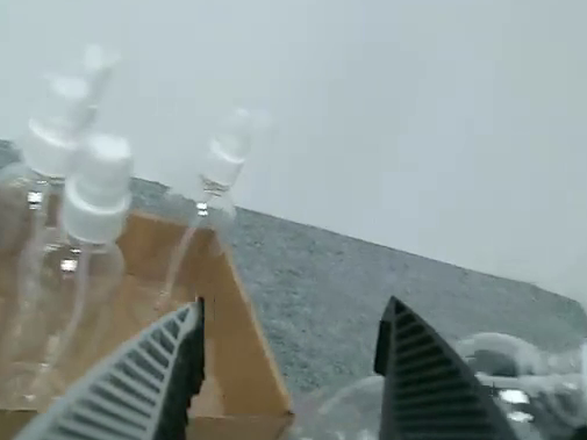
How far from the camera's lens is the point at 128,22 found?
409mm

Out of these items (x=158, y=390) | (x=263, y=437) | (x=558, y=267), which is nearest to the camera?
(x=158, y=390)

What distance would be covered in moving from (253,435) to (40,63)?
33.2cm

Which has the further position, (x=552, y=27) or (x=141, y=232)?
(x=552, y=27)

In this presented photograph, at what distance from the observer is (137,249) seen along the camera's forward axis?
13.89 inches

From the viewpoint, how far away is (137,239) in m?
0.35

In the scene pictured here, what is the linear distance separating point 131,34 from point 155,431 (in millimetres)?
390

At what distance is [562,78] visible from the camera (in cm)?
56.3

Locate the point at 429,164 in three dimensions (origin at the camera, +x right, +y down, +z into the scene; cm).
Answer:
(14.2, -5.8, 56.0)

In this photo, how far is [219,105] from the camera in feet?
1.53

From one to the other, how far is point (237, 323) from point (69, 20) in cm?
26.7

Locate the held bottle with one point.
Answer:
[485, 358]

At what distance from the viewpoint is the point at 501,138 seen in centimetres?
56.7

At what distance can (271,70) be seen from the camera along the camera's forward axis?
1.504 feet

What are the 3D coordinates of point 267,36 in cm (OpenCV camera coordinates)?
(-2.1, -15.3, 44.1)

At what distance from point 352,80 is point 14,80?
28.5cm

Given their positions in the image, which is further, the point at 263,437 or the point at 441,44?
the point at 441,44

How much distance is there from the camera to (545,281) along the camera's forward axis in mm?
757
